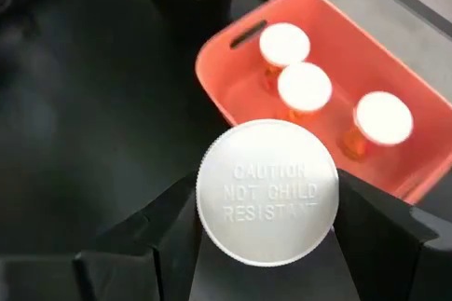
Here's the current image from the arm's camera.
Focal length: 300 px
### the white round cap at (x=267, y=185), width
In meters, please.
0.043m

